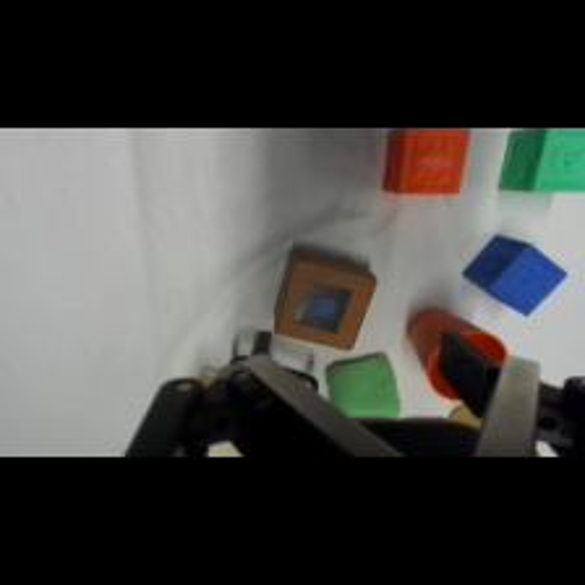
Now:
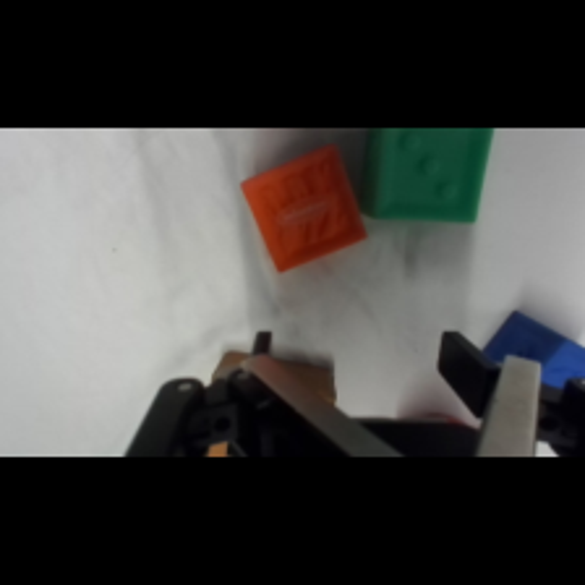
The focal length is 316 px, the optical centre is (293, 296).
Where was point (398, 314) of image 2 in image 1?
[420, 230]
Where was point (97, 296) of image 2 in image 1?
[202, 196]
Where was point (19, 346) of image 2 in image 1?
[129, 231]
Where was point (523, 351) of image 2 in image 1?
[499, 255]
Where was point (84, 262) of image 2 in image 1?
[197, 167]
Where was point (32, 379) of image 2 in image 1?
[134, 261]
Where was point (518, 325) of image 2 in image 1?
[496, 242]
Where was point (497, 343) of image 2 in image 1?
[481, 255]
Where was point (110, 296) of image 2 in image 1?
[213, 197]
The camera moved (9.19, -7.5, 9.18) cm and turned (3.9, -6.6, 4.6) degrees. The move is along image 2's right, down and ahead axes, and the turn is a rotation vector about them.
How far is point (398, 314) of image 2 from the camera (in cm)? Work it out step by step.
Same point in image 1: (420, 230)
Lens distortion: small
Corrected for the turn = (420, 230) rotated by (-3.9, 6.6, -4.6) degrees = (457, 237)
Disparity in y = 237 − 314 = -77 px
Pixels from centre = 237 − 296 = -59 px
Depth = (focal length × move down − pixels from centre × move ahead) / disparity = (316 × (-7.5) − (-59) × 9.18) / (-77) = (-2370 − (-541.62)) / (-77) = -1828.38 / (-77) = 23.7 cm
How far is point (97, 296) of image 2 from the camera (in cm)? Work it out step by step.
Same point in image 1: (202, 196)
Lens distortion: small
Corrected for the turn = (202, 196) rotated by (-3.9, 6.6, -4.6) degrees = (235, 227)
Disparity in x = 235 − 97 = 138 px
Pixels from centre = 235 − 293 = -58 px
Depth = (focal length × move right − pixels from centre × move ahead) / disparity = (316 × 9.19 − (-58) × 9.18) / 138 = (2904.04 − (-532.44)) / 138 = 3436.48 / 138 = 24.9 cm
